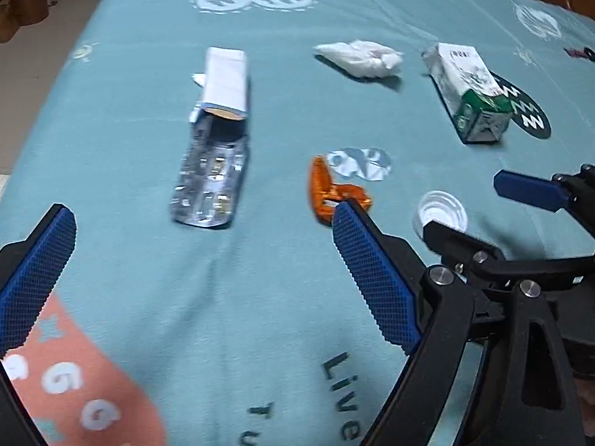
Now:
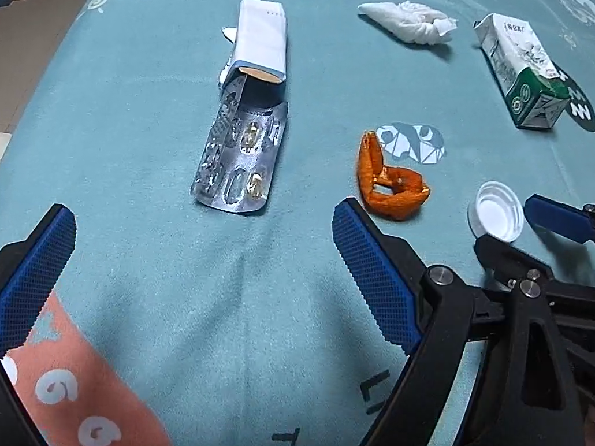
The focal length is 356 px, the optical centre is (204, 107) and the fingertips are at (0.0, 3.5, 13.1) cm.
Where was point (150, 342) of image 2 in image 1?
[140, 334]
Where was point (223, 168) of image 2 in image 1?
[195, 192]
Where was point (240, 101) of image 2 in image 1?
[208, 136]
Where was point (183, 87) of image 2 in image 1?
[160, 125]
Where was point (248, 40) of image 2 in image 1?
[214, 85]
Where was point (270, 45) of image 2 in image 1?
[233, 88]
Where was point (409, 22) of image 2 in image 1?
[358, 59]
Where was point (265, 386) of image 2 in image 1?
[239, 366]
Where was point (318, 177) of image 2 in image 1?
[277, 196]
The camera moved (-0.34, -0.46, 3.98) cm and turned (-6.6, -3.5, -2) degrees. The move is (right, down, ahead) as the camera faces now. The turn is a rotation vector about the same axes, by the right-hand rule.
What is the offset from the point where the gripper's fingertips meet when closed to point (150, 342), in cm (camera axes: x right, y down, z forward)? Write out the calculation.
Match in image 1: (140, 334)
Lens distortion: large, but it mostly cancels out here
Corrected for the turn = (140, 334) rotated by (6.6, 3.5, 2) degrees = (159, 277)
Parallax in y = 277 − 342 = -65 px
Pixels from centre = 277 − 107 = 170 px
Depth = (focal length × move down − pixels from centre × move ahead) ÷ parallax = (356 × (-0.46) − 170 × 3.98) ÷ (-65) = (-163.76 − 676.6) ÷ (-65) = -840.36 ÷ (-65) = 12.9 cm
Right of the camera ≈ -2.3 cm
Down from the camera ≈ 10.2 cm
From the fingertips = (right, down, depth) − fingertips = (-2.3, 10.2, 12.9) − (0.0, 3.5, 13.1) = (-2.3, 6.7, -0.2) cm
If I closed now, would that point be between the fingertips? no
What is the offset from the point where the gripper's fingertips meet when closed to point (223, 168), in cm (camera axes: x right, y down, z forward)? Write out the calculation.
Match in image 1: (195, 192)
Lens distortion: small
Corrected for the turn = (195, 192) rotated by (6.6, 3.5, 2) degrees = (215, 150)
Parallax in y = 150 − 168 = -18 px
Pixels from centre = 150 − 107 = 43 px
Depth = (focal length × move down − pixels from centre × move ahead) ÷ parallax = (356 × (-0.46) − 43 × 3.98) ÷ (-18) = (-163.76 − 171.14) ÷ (-18) = -334.9 ÷ (-18) = 18.6 cm
Right of the camera = (x − centre x) × depth ÷ focal length = (223 − 204) × 18.6 ÷ 356 = 1.0 cm
Down from the camera = (y − centre y) × depth ÷ focal length = (168 − 107) × 18.6 ÷ 356 = 3.2 cm
From the fingertips = (right, down, depth) − fingertips = (1.0, 3.2, 18.6) − (0.0, 3.5, 13.1) = (1.0, -0.3, 5.5) cm
If I closed now, would that point be between the fingertips? no
